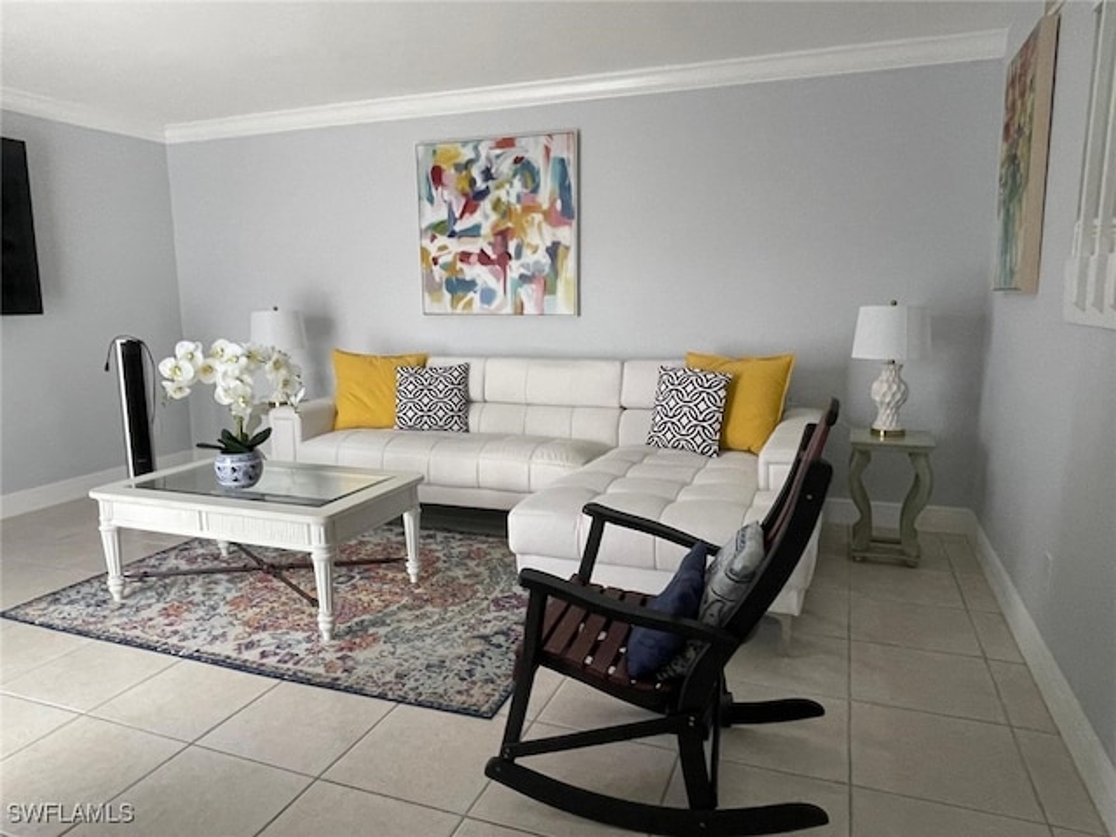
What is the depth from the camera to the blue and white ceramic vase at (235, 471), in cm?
297.7
